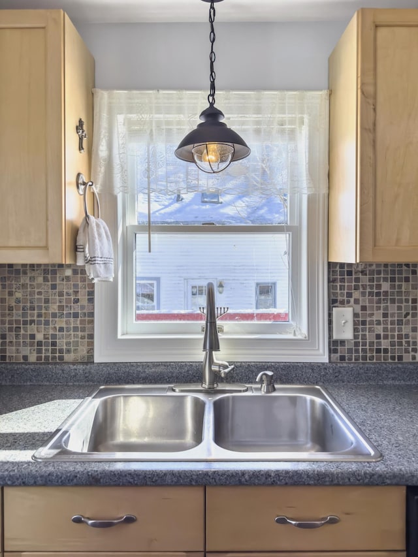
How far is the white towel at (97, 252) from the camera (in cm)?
145.0
